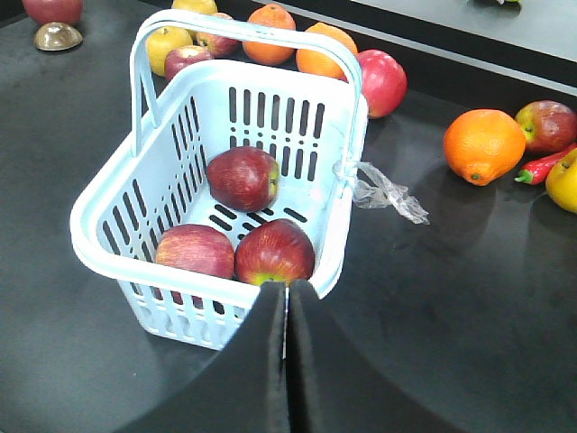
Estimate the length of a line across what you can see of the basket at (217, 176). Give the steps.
True size ≈ 27.2 cm
Endpoints: (187, 342), (245, 23)
Size in pixels = sqrt((245 - 187)^2 + (342 - 23)^2) = 324 px
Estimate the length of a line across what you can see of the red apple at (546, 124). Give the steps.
True size ≈ 7.1 cm
Endpoints: (546, 100), (546, 152)
Size in pixels = 152 - 100 = 52 px
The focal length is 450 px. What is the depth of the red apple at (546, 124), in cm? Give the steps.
Depth = focal length * true size / size in pixels = 450 * 7.1 / 52 = 61.4 cm
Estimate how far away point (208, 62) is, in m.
0.464
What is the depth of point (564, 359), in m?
0.432
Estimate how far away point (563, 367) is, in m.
0.426
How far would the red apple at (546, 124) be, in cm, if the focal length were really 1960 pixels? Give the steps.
Depth = focal length * true size / size in pixels = 1960 * 7.1 / 52 = 267.6 cm
